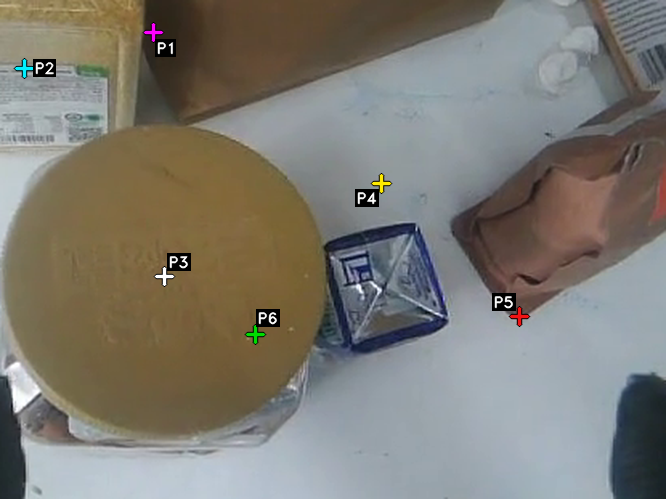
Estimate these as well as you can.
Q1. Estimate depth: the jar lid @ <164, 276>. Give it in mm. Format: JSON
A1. {"answer_mm": 222}

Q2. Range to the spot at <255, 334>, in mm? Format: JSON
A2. {"answer_mm": 225}

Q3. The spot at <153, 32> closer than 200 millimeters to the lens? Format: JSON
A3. {"answer": false}

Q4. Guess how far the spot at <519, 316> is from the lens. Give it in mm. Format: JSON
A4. {"answer_mm": 429}

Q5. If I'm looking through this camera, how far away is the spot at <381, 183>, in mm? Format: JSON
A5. {"answer_mm": 435}

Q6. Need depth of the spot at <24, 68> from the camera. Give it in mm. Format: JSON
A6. {"answer_mm": 303}

